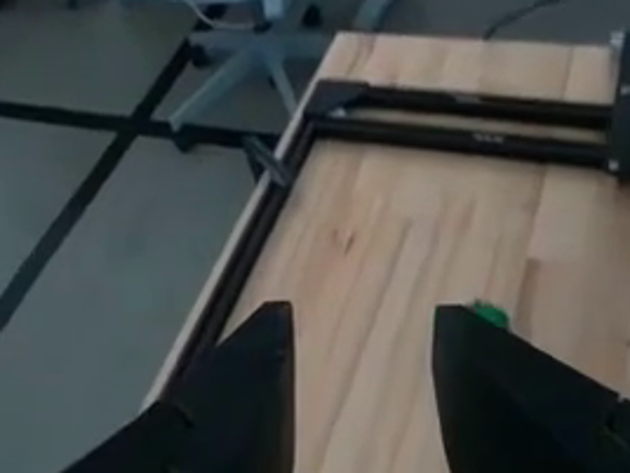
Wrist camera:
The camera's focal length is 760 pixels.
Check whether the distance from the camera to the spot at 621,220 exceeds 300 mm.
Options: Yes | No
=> Yes
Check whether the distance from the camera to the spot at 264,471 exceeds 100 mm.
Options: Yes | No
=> No
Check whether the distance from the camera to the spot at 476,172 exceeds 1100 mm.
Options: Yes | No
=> No
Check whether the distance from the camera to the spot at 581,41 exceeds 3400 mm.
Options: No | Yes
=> No
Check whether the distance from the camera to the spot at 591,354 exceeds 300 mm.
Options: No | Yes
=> Yes
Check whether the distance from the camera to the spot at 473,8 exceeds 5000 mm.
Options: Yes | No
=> No
